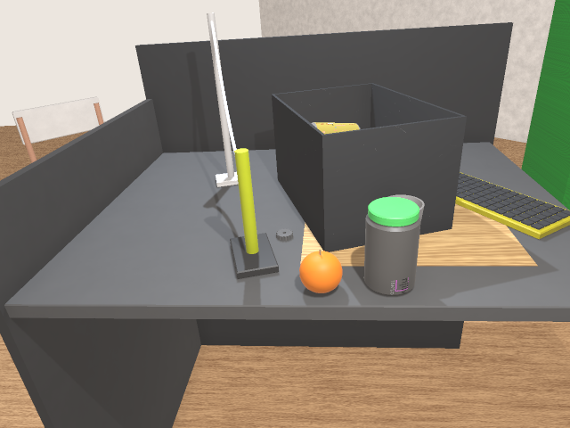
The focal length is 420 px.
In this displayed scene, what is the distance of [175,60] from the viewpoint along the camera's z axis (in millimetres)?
1240

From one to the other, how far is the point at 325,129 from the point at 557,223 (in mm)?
489

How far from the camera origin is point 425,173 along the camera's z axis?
29.50 inches

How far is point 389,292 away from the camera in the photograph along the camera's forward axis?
0.64 meters

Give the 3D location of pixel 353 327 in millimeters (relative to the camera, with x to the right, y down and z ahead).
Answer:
(266, 443, 1640)

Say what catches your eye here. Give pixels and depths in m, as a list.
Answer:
- keyboard (510,207): 0.852 m
- jar (391,245): 0.605 m

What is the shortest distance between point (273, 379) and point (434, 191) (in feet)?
3.54

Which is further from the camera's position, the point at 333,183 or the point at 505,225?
the point at 505,225

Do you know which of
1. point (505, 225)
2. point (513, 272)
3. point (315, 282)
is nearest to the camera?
point (315, 282)

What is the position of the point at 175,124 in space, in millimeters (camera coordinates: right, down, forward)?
(-347, -282, 1328)

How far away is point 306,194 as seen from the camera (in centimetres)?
83.0

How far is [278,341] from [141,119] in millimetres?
1002

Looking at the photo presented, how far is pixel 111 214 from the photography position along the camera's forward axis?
0.98m

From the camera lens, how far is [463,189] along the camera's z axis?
0.94 metres

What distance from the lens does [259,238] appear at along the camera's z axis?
804mm

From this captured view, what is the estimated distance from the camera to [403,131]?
703 millimetres

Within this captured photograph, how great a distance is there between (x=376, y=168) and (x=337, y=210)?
0.10 m

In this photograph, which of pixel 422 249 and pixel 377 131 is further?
pixel 422 249
